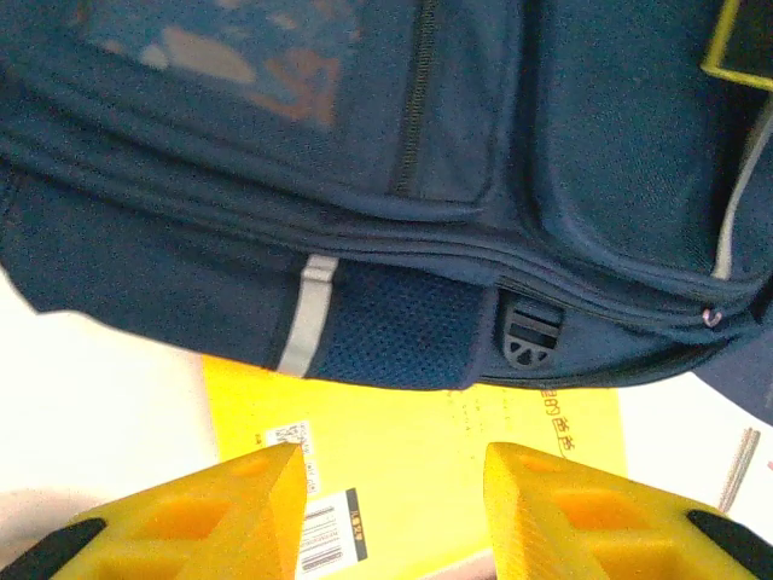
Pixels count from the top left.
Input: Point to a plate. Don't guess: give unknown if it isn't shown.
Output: unknown
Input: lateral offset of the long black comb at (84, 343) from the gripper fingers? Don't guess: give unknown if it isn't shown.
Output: unknown
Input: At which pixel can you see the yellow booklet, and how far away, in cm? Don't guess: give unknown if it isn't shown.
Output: (423, 423), 22.1 cm
